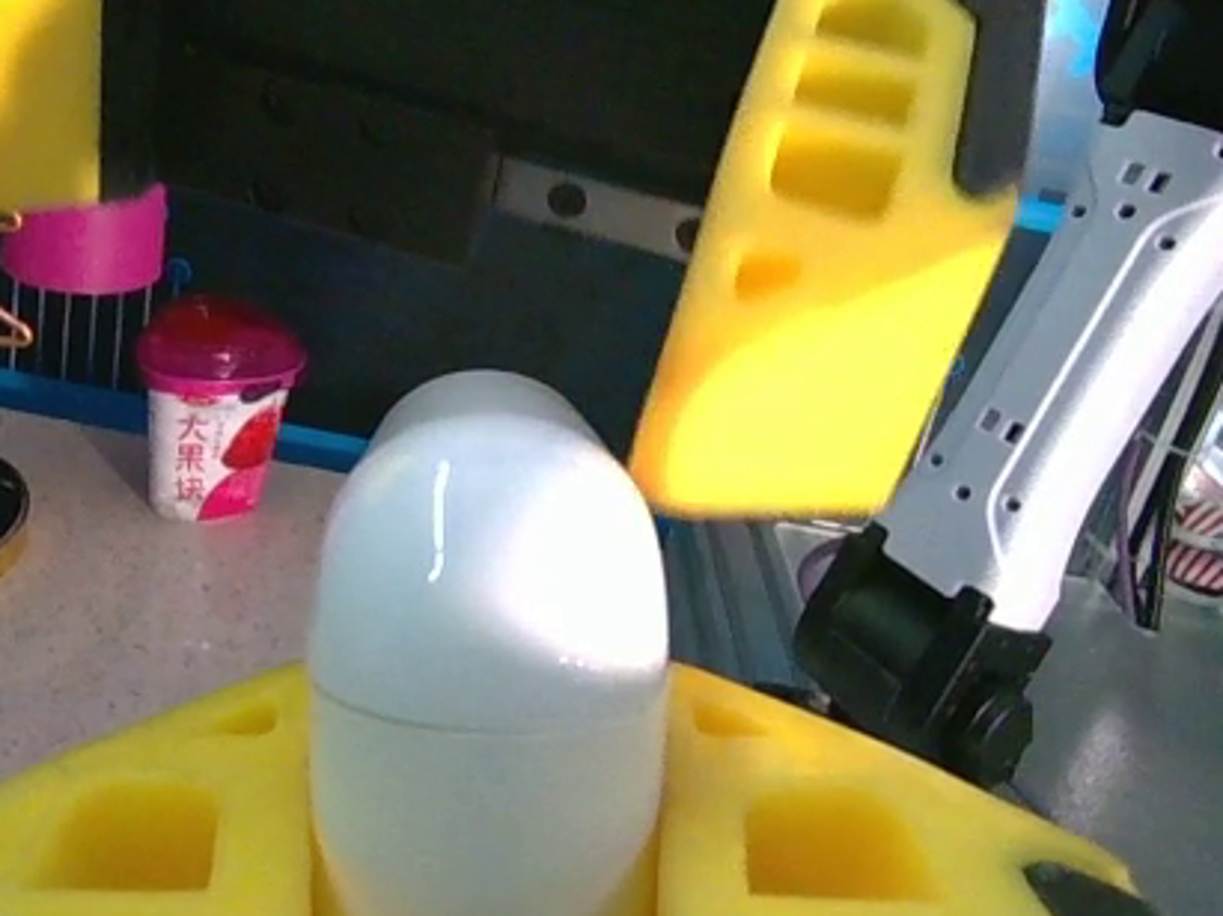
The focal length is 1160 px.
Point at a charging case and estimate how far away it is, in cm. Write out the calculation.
Position in the image: (483, 670)
Edge pixels: (310, 697), (668, 697)
Apparent size = 668 − 310 = 358 px
Actual size ≈ 2.0 cm
Distance from the camera = focal length × actual size ÷ apparent size = 1160 × 2.0 ÷ 358 = 6.5 cm
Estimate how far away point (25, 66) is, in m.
0.14
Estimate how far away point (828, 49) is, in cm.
10.8
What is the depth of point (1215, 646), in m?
0.74
